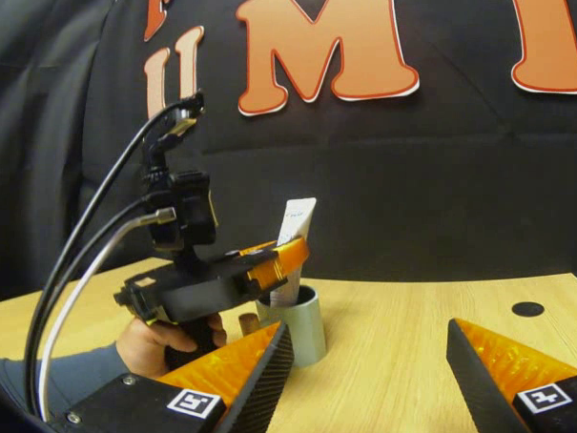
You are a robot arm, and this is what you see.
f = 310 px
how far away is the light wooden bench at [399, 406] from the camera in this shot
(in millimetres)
240 mm
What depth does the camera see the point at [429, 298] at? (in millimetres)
469 mm
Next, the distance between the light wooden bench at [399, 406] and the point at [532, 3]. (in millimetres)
665 mm
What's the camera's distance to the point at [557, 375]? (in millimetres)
62 mm
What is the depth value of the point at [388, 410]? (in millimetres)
239 mm
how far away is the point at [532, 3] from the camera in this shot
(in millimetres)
244 mm
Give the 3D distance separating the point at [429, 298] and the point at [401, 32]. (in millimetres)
518 mm
